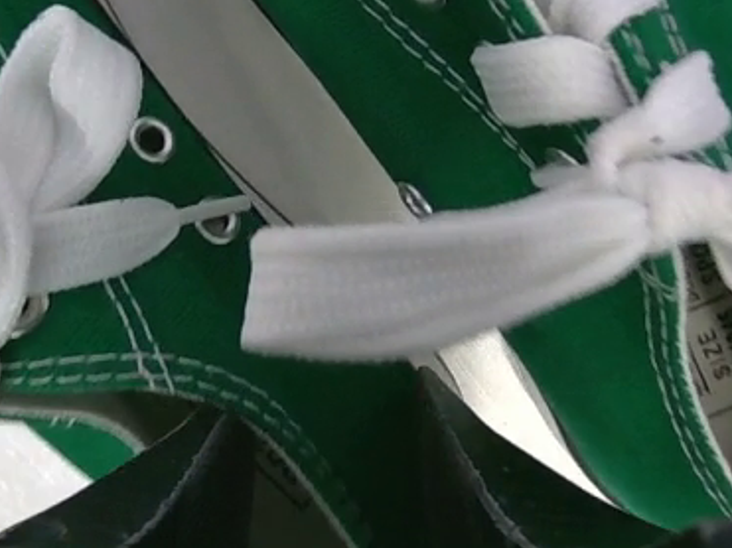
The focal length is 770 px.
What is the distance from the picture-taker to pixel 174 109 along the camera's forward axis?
12.2cm

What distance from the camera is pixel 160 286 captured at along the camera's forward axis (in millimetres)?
113

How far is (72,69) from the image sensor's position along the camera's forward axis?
103 mm

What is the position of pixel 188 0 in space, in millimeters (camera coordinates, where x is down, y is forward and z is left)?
(-58, 163, 38)

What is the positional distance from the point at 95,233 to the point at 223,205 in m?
0.024

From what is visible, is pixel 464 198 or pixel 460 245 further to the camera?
pixel 464 198

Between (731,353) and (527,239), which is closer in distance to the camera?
(527,239)

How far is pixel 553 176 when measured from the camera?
0.313ft

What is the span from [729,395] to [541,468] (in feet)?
0.309

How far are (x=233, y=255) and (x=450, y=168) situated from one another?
0.038 meters

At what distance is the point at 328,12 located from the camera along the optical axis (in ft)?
0.402

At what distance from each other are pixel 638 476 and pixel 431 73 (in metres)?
0.081

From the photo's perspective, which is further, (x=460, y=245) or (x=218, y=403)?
(x=218, y=403)

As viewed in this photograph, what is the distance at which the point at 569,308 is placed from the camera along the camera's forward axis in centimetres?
12.8

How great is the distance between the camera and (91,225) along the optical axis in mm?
104

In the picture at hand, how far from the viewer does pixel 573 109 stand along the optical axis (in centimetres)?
9.2

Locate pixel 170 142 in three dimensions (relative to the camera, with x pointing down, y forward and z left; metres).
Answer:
(-0.021, 0.120, 0.031)
